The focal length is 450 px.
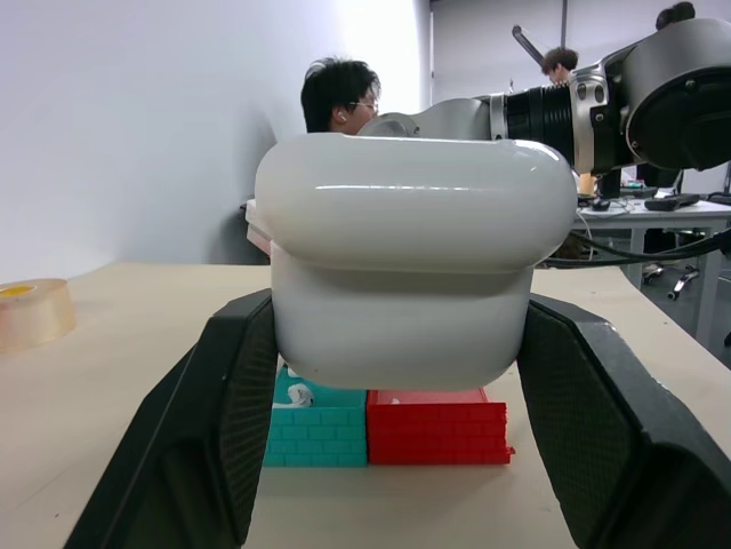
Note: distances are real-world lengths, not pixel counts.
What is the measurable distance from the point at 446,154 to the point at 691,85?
22.6 centimetres

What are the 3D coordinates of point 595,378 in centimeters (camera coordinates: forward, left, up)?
(6.5, -3.4, -1.5)

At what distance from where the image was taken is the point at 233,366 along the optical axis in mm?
67

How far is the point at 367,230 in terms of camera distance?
0.239ft

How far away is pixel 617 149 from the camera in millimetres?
268

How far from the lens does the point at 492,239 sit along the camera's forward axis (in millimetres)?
72

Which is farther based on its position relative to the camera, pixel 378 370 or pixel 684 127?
pixel 684 127

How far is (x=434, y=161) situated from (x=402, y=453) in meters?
0.23

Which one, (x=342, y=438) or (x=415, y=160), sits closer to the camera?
(x=415, y=160)

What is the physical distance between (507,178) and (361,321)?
0.04 metres

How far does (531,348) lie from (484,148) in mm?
40

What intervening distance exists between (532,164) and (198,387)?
6.3cm

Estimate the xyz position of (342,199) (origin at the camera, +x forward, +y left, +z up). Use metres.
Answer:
(0.072, 0.003, 0.012)

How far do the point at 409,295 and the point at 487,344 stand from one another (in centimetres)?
1.8

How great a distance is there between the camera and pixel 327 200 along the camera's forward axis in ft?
0.24

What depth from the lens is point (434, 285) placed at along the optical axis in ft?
0.27

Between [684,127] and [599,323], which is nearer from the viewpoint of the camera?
[599,323]

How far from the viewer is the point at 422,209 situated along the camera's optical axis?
7.2 cm

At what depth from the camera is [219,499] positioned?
0.210 feet

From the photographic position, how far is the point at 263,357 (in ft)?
0.27

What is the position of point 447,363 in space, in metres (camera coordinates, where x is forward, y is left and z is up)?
(0.086, -0.017, -0.017)
